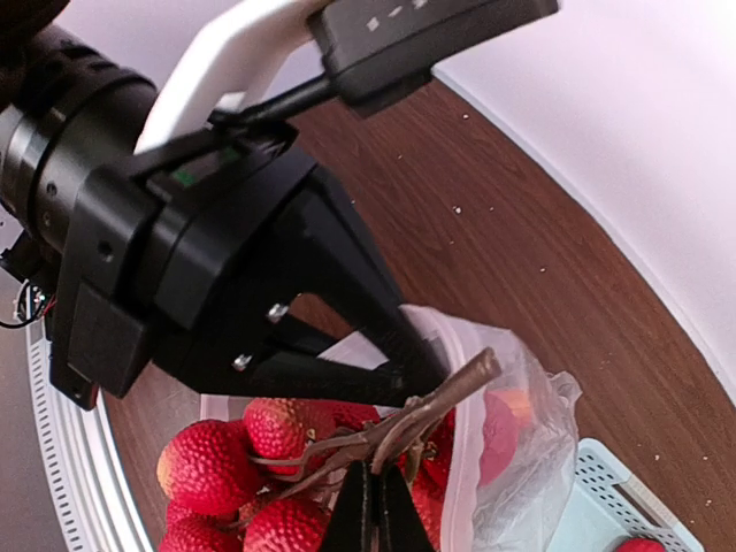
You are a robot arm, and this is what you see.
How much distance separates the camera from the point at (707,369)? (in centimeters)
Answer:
38.2 centimeters.
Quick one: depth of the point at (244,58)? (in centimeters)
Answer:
I'd say 7.2 centimeters.
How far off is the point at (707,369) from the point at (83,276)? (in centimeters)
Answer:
61.4 centimeters or so.
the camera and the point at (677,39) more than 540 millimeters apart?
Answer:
Nope
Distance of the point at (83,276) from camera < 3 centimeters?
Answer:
Nope
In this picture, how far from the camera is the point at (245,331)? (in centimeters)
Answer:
I'd say 9.4 centimeters.
